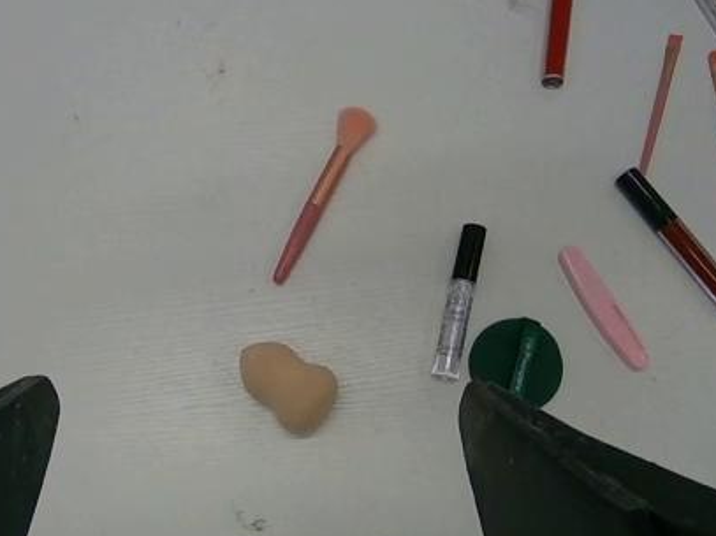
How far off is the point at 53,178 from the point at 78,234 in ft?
0.133

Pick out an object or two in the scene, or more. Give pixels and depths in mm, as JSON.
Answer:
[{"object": "black cap", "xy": [470, 252], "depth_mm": 395}, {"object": "pink stick", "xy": [602, 306], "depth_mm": 398}, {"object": "dark-green disc", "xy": [523, 359], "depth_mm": 382}, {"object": "beige sponge", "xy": [291, 387], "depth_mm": 348}, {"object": "pink brush", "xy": [322, 192], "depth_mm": 404}]

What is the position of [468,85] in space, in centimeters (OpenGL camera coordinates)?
(6.7, 11.1, -43.8)

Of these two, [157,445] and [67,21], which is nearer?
[157,445]

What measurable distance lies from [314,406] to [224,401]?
5.8 cm

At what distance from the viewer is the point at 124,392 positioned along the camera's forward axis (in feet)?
1.220

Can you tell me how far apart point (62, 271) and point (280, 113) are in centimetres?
16.2

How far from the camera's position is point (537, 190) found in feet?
1.378

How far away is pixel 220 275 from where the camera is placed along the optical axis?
0.394 metres

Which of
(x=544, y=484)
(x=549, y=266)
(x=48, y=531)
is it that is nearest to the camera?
(x=544, y=484)

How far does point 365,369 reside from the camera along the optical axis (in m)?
0.384

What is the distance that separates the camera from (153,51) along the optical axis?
1.420 ft

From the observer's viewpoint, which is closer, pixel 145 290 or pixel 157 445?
pixel 157 445

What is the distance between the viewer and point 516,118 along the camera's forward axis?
0.433 meters

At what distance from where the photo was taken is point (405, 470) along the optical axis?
370 millimetres

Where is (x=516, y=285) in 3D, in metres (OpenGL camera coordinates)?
(0.089, -0.011, -0.403)

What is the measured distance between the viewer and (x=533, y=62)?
0.444 metres

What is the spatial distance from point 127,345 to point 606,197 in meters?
0.291
